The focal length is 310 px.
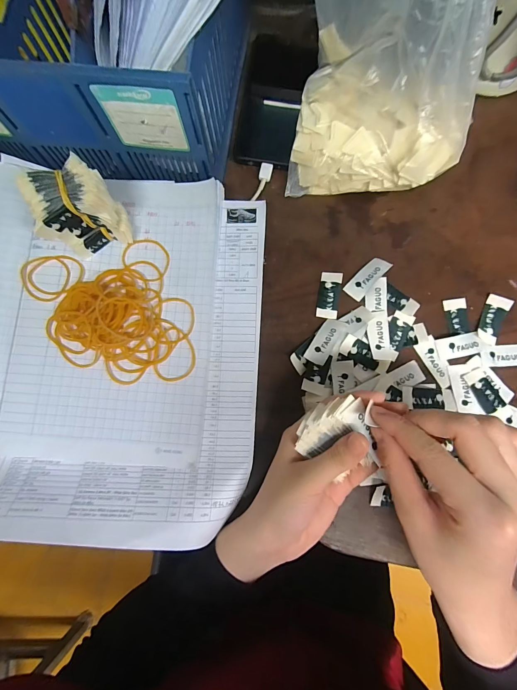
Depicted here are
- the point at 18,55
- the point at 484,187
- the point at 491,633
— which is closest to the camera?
the point at 491,633

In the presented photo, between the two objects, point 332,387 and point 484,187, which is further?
point 484,187

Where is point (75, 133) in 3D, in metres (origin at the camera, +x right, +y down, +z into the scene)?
(-0.151, -0.174, 0.258)

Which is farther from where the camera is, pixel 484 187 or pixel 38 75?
pixel 484 187

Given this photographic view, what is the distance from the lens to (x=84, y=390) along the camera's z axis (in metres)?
0.268

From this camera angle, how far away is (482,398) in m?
0.279

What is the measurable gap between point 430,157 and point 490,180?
91 mm

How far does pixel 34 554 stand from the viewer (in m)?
0.898

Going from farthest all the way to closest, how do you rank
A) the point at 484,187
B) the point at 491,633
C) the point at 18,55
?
1. the point at 484,187
2. the point at 18,55
3. the point at 491,633

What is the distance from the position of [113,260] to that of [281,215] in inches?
6.68

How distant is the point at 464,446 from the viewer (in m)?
0.182

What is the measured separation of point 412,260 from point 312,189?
12.4 cm

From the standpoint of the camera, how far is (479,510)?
0.162 m

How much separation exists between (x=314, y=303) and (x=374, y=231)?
0.323 ft

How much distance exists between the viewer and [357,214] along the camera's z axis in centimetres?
32.0

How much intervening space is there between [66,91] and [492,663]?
47.6 centimetres

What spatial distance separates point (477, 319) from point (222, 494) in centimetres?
28.0

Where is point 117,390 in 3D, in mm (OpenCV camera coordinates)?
(-121, 39, 269)

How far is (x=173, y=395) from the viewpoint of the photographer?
0.271m

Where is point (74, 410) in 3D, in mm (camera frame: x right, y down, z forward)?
(-156, 55, 264)

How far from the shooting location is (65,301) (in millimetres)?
272

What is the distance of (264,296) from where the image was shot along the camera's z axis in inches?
12.13
